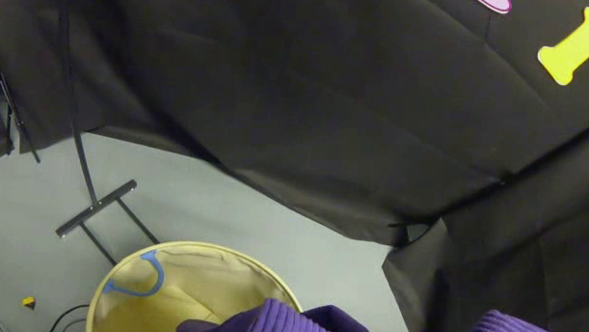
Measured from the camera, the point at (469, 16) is 49.0 cm away.
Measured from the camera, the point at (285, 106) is 73.2 cm away.
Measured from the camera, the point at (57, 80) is 70.8 cm away.
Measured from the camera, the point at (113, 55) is 67.6 cm away.
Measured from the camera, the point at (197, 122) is 81.3 cm away.
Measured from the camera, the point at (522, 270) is 59.0 cm away.
